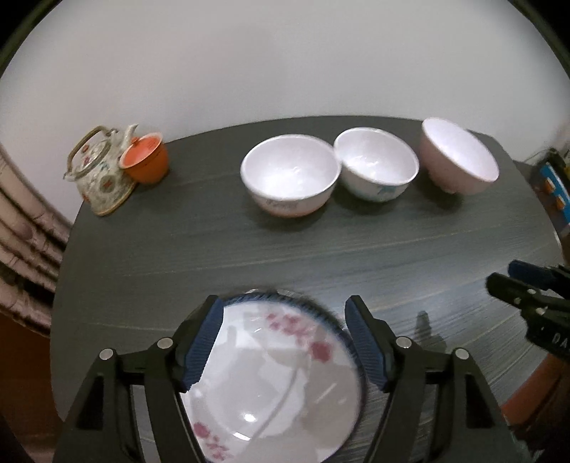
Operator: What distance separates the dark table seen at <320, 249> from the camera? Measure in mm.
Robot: 248 mm
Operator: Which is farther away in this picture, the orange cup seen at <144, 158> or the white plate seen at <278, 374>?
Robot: The orange cup
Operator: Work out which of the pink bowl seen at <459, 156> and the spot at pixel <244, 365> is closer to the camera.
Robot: The spot at pixel <244, 365>
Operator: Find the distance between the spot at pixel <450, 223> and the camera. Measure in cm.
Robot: 24.9 cm
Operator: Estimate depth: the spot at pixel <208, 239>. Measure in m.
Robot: 0.267 m
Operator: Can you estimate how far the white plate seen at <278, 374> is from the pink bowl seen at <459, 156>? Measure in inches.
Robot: 16.8 in
